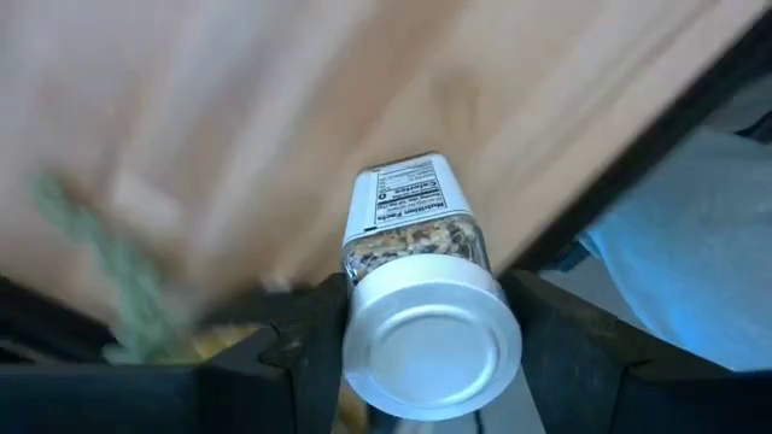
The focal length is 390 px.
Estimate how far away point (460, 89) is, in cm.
16.7
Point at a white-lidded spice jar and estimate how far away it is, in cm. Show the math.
Location: (421, 306)
Opposite edges: (350, 286), (499, 286)
Apparent size = 499 - 350 = 149 px
True size ~ 3.5 cm
Distance from the camera = focal length * true size / apparent size = 390 * 3.5 / 149 = 9.2 cm
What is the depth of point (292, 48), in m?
0.160
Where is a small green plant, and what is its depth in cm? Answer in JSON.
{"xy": [104, 252], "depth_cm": 20.0}
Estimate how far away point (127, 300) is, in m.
0.201
